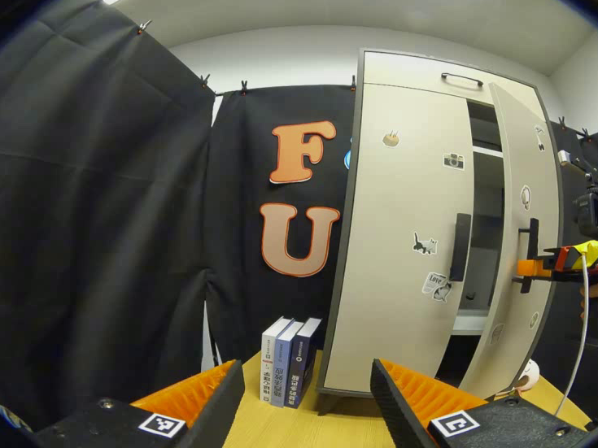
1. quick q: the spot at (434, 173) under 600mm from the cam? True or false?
true
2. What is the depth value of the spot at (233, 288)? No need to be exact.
1139mm
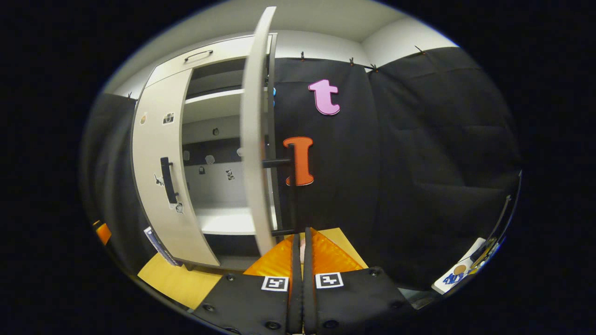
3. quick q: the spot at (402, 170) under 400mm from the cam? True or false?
true
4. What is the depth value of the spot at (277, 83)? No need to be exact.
221mm
